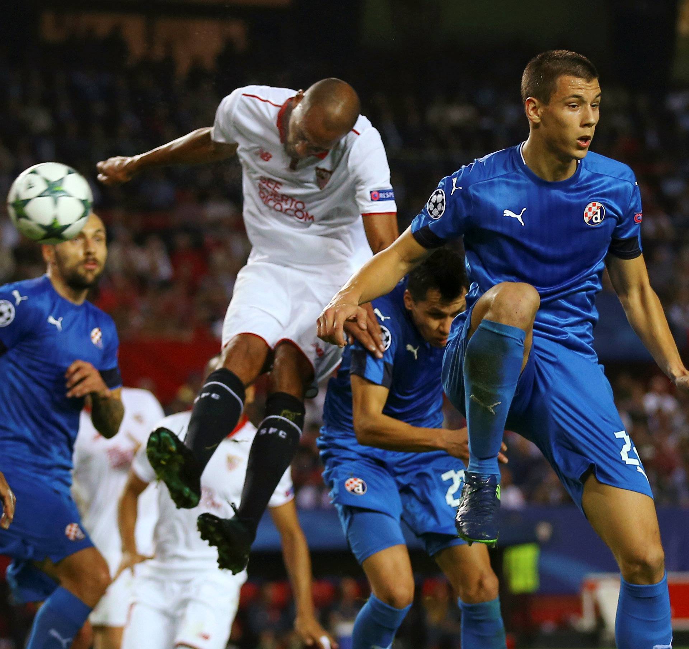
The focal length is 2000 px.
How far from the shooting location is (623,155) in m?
32.3

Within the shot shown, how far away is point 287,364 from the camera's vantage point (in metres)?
9.37

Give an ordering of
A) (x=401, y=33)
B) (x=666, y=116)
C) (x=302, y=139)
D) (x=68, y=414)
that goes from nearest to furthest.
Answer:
1. (x=302, y=139)
2. (x=68, y=414)
3. (x=401, y=33)
4. (x=666, y=116)

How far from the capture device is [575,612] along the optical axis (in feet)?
67.7

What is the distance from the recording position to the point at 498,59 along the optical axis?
37.5m

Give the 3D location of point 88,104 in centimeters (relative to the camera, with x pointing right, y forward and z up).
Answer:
(-380, 2970, 327)

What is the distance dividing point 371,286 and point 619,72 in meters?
30.5

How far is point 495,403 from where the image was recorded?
23.9ft

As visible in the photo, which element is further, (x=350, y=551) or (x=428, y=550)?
(x=350, y=551)

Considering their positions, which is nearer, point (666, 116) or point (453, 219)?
point (453, 219)

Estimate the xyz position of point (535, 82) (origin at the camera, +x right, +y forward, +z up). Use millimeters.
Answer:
(738, 7746, 936)

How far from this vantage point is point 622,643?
7234 mm

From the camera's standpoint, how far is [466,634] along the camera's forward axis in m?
9.32

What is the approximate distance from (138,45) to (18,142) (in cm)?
501

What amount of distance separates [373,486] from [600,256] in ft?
8.24

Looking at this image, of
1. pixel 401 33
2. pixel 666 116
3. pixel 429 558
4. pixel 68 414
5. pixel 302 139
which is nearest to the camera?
pixel 302 139

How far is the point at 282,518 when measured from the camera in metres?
11.6

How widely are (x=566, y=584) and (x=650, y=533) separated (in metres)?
13.5

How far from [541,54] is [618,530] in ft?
6.66

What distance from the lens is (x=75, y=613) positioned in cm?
1052

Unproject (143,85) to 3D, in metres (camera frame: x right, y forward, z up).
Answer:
(-2.56, 25.39, 3.03)

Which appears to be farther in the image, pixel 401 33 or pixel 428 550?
pixel 401 33

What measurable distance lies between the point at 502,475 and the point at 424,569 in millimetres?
4771
